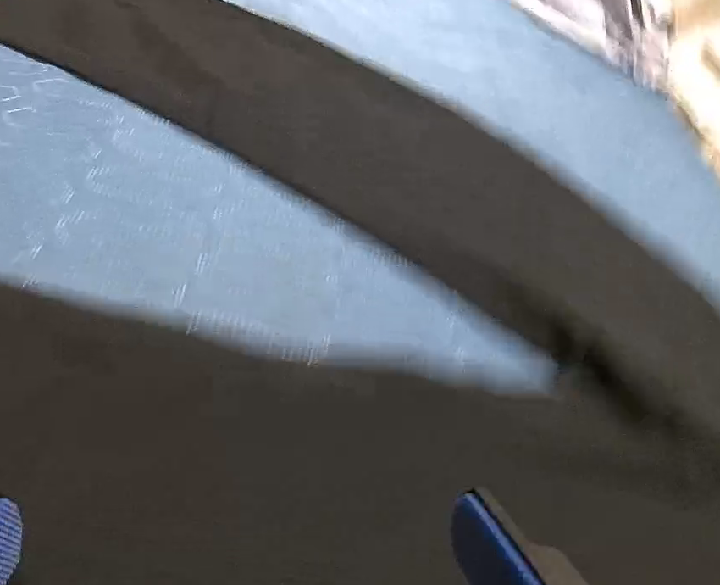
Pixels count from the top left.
- What's the distance between the blue quilted bed cover seen at 104,190 and the black pants seen at 205,470? Tell me briefly.
- Somewhere around 150 millimetres.
- What is the depth value of the blue quilted bed cover seen at 104,190? Tell me briefly.
- About 237 millimetres from the camera.
- Of the two, the surface at 490,267 and the black pants seen at 205,470, which is closest to the camera? Tell me briefly.
- The black pants seen at 205,470 is in front.
- how far between the surface at 406,420 and the surface at 600,582
Tell me briefly.
- It comes to 140 millimetres.
- Depth reading at the surface at 528,475? Tell me briefly.
- Its depth is about 237 millimetres.
- Quick one: depth of the surface at 457,422? Tell me briefly.
- Looks like 238 millimetres.
- What depth would a depth sensor at the camera report for the surface at 600,582? Tell me briefly.
- It's roughly 221 millimetres from the lens.
- Tell me the distance from the viewpoint to the surface at 224,429. Tell me briefly.
- 190 millimetres from the camera.
